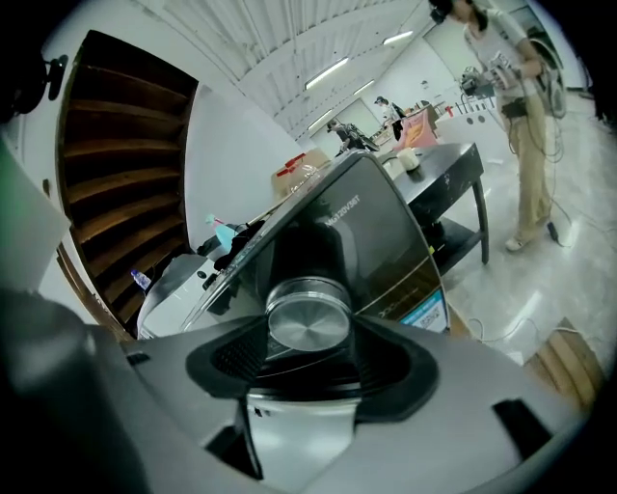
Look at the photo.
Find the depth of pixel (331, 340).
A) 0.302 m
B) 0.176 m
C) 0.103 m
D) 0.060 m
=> C
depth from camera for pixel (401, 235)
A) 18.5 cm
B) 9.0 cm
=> B
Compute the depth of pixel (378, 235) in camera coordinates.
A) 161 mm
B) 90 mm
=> B
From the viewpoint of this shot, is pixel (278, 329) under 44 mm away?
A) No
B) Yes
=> A
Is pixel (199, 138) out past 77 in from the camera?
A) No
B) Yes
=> A
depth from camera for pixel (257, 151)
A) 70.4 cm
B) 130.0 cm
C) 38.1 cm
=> B
